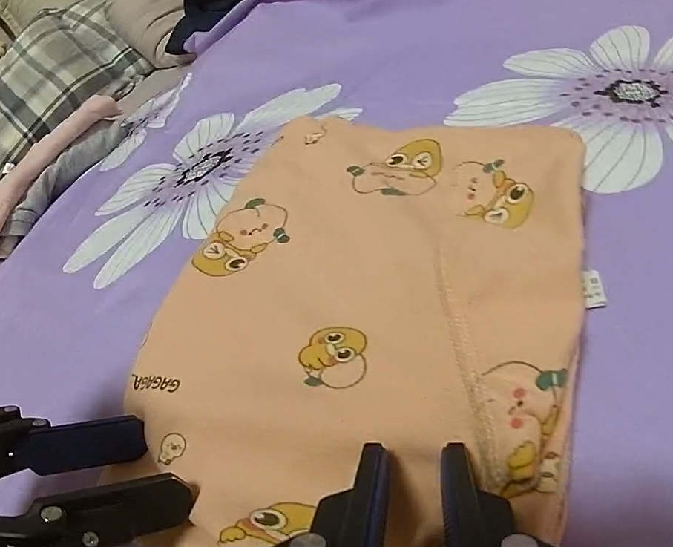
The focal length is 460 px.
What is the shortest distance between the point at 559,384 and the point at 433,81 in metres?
0.300

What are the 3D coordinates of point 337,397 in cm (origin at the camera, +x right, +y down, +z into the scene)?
(0.0, 3.8, 13.7)

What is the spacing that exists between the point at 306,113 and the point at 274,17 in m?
0.260

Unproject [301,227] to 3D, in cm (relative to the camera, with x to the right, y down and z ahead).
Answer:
(-1.6, -2.1, 20.5)

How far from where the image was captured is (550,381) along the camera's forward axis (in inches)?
4.45

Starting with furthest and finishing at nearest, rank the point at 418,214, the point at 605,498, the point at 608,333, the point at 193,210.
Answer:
the point at 193,210, the point at 418,214, the point at 608,333, the point at 605,498

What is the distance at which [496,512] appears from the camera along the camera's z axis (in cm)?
8.1

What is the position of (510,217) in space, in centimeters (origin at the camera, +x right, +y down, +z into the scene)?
(6.5, -2.3, 16.4)

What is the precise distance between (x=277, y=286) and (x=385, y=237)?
0.154 feet

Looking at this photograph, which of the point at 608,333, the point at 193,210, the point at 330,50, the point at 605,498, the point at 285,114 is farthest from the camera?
the point at 330,50

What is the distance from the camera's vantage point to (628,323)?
0.466ft

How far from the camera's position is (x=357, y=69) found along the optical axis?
414 mm

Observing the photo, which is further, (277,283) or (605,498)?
(277,283)

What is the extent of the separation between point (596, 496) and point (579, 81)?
11.66 inches

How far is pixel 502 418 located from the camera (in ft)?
0.362

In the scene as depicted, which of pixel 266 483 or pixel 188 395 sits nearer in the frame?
pixel 266 483

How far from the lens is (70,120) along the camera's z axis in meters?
0.521

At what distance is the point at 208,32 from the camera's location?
1.983 ft

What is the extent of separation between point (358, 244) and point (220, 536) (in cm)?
11.9

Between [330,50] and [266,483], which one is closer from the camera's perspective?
[266,483]

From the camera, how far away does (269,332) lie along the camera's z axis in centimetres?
16.6

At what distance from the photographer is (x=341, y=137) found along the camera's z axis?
0.804 feet
